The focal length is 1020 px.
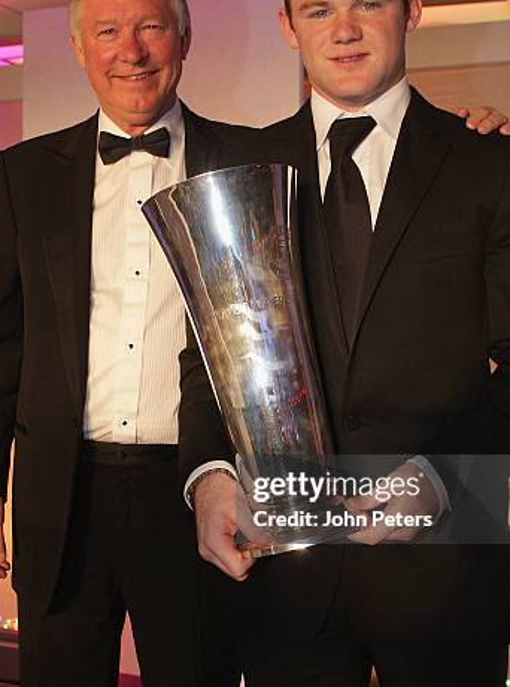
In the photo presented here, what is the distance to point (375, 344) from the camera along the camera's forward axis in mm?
1125

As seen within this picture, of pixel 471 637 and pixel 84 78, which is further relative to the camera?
pixel 84 78

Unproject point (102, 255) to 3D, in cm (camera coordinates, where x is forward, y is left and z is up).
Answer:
(150, 22, 13)

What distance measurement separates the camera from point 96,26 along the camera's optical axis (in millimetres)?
1491

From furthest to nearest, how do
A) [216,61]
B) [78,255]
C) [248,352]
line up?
[216,61] > [78,255] > [248,352]

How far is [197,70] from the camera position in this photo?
2288 millimetres

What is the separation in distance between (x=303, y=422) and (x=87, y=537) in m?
0.57

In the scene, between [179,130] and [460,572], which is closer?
[460,572]

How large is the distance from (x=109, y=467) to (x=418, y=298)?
23.2 inches

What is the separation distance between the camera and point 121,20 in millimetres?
1482

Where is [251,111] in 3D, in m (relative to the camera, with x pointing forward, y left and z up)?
(2.30, 0.01, 0.52)

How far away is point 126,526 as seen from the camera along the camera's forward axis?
148 centimetres

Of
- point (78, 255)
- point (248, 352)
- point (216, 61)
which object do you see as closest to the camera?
point (248, 352)

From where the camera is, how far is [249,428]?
1.05 meters

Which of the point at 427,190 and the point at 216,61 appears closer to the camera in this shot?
the point at 427,190

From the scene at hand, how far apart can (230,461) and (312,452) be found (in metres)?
0.13

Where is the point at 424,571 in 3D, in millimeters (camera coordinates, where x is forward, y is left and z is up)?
(1150, -192, -259)

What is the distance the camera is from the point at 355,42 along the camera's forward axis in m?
1.14

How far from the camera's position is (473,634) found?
114cm

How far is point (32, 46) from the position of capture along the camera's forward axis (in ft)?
7.68

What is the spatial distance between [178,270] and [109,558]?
1.95ft

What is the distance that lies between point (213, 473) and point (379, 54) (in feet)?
1.67

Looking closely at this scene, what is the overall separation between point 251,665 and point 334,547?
19 centimetres
